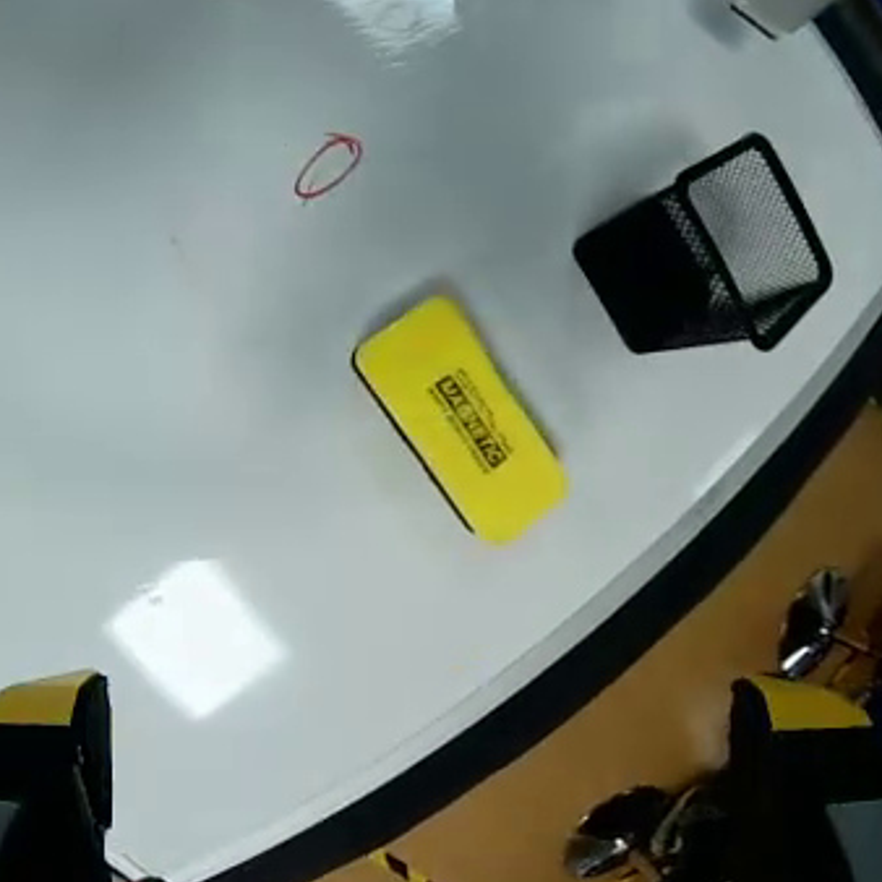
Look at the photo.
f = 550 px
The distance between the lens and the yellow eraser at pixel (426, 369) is 0.23 metres.
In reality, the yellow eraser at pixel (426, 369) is 0.05 metres wide.
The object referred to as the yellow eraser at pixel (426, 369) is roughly 0.11 metres long.
